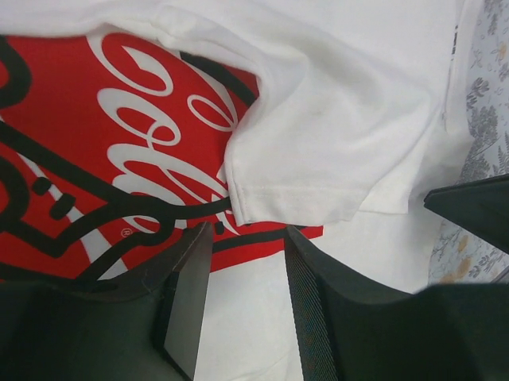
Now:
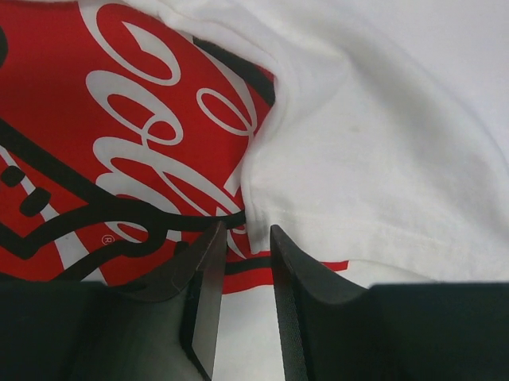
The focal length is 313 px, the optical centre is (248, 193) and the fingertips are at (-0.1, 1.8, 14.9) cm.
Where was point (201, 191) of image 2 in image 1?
[199, 182]
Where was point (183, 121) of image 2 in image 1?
[179, 124]
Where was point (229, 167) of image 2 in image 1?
[219, 159]
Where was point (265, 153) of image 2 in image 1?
[246, 144]
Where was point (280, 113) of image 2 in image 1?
[261, 107]
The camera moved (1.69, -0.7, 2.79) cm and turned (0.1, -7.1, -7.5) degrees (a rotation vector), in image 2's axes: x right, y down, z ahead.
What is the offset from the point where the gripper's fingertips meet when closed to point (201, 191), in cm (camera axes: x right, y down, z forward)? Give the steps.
Match in image 1: (199, 182)
Lens distortion: small
Corrected for the turn = (199, 182) rotated by (-0.1, 7.1, 7.5) degrees = (240, 179)
Disparity in x = 240 - 201 = 39 px
Pixels from centre = 240 - 248 = -8 px
Depth = (focal length * move right - pixels from centre * move ahead) / disparity = (313 * 1.69 - (-8) * 2.79) / 39 = (528.97 - (-22.32)) / 39 = 551.29 / 39 = 14.1 cm
Right of the camera = (x - centre x) * depth / focal length = (201 - 248) * 14.1 / 313 = -2.1 cm
Down from the camera = (y - centre y) * depth / focal length = (191 - 193) * 14.1 / 313 = -0.1 cm
Offset = (right, down, depth) - fingertips = (-2.1, -0.1, 14.1) - (-0.1, 1.8, 14.9) = (-2.0, -1.9, -0.8) cm
If I closed now, would that point be between the fingertips? no
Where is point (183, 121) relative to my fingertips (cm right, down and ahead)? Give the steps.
Match in image 1: (179, 124)
Lens distortion: small
Corrected for the turn = (179, 124) rotated by (-0.1, 7.1, 7.5) degrees = (228, 120)
Disparity in x = 228 - 183 = 45 px
Pixels from centre = 228 - 248 = -20 px
Depth = (focal length * move right - pixels from centre * move ahead) / disparity = (313 * 1.69 - (-20) * 2.79) / 45 = (528.97 - (-55.8)) / 45 = 584.77 / 45 = 13.0 cm
Right of the camera = (x - centre x) * depth / focal length = (183 - 248) * 13.0 / 313 = -2.7 cm
Down from the camera = (y - centre y) * depth / focal length = (121 - 193) * 13.0 / 313 = -3.0 cm
Offset = (right, down, depth) - fingertips = (-2.7, -3.0, 13.0) - (-0.1, 1.8, 14.9) = (-2.6, -4.8, -1.9) cm
If I closed now, would that point be between the fingertips? no
